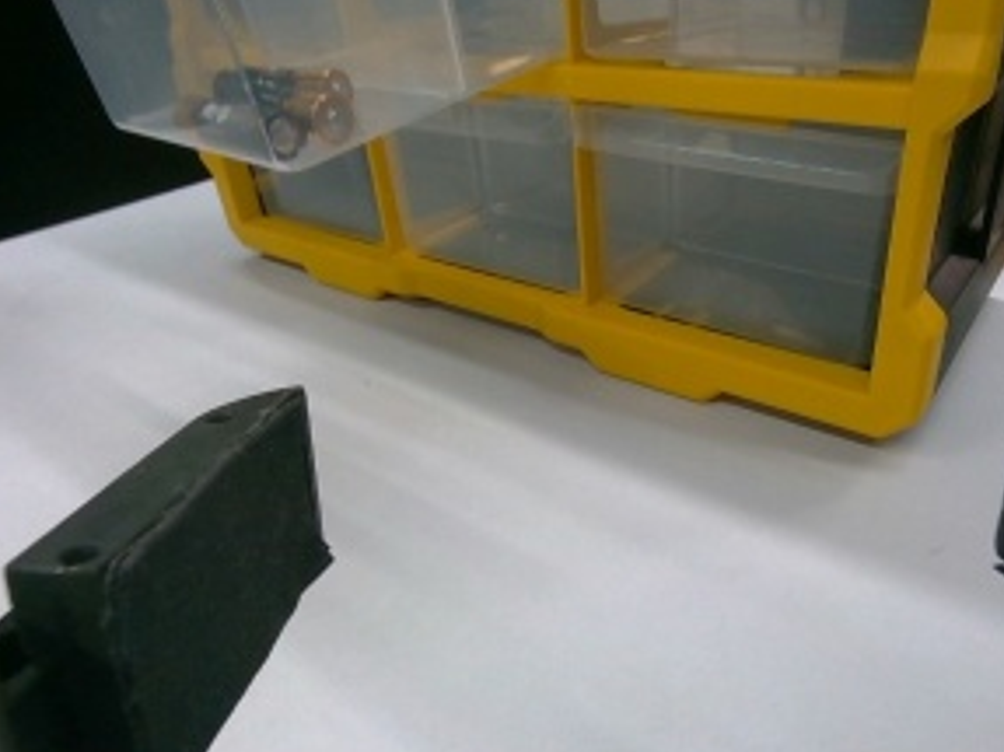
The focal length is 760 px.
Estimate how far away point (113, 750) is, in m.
0.062
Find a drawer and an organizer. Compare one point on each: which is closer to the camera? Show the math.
Drawer: at (264, 36), depth ≈ 19.8 cm
Organizer: at (694, 215), depth ≈ 27.3 cm
Depths: 19.8 < 27.3
Closer: drawer
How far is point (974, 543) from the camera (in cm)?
22.1
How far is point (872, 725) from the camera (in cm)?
17.4
